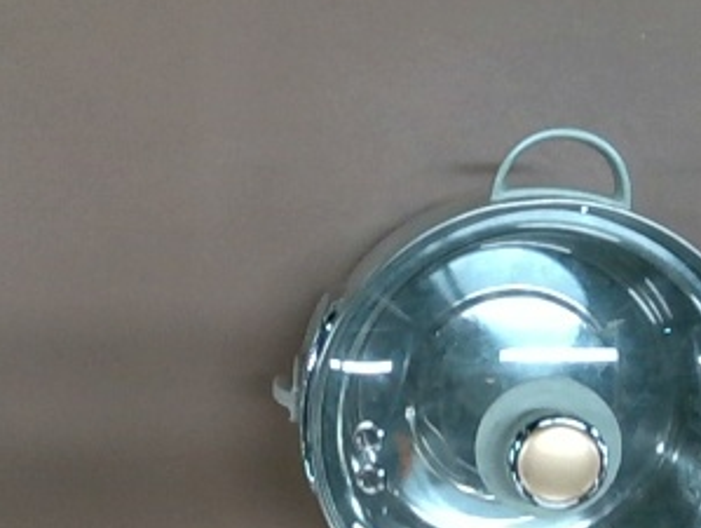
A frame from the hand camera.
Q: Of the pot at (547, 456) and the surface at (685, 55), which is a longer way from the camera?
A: surface at (685, 55)
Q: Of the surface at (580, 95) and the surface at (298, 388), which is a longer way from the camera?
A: surface at (580, 95)
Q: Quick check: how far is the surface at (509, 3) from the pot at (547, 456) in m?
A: 0.302
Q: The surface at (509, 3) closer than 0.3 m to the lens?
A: No.
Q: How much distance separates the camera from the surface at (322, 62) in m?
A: 0.586
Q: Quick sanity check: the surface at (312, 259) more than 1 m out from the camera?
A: No.
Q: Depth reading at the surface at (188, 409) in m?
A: 0.600
